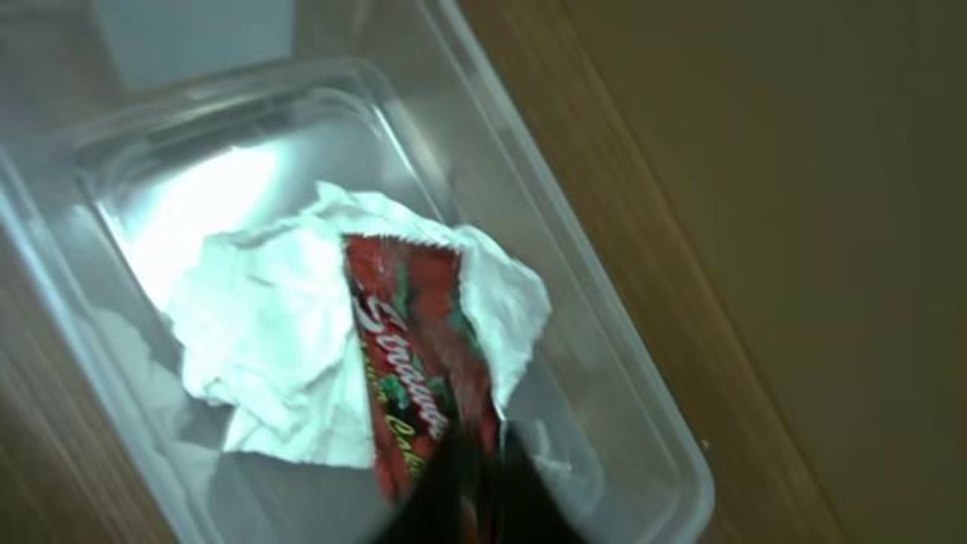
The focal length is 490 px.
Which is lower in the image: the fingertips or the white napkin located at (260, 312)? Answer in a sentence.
In the image, the fingertips appear lower than the white napkin located at (260, 312).
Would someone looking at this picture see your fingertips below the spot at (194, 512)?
No.
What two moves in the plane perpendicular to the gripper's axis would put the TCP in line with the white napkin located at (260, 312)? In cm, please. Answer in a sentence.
It's 10.9 cm to the left and 5.0 cm down in the gripper's frame.
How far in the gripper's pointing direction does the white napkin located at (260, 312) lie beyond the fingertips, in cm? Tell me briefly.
About 13.5 cm, forward only.
